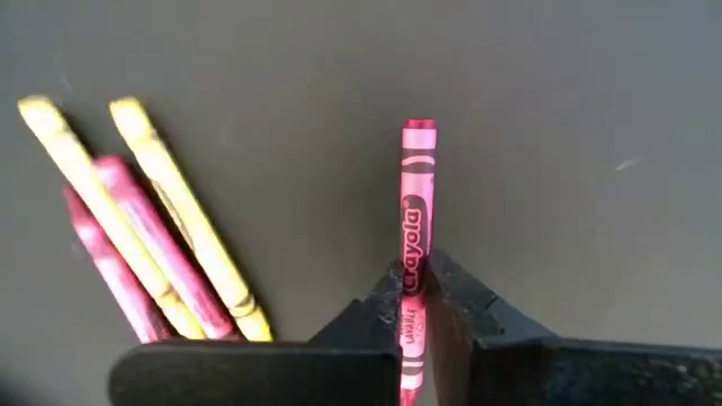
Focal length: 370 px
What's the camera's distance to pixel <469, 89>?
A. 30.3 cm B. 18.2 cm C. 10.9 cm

C

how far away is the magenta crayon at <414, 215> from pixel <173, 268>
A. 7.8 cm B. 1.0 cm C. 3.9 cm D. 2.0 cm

A

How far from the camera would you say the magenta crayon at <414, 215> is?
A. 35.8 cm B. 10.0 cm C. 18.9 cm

B

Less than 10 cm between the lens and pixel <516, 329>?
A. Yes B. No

A

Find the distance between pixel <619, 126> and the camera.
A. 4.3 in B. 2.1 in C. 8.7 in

A

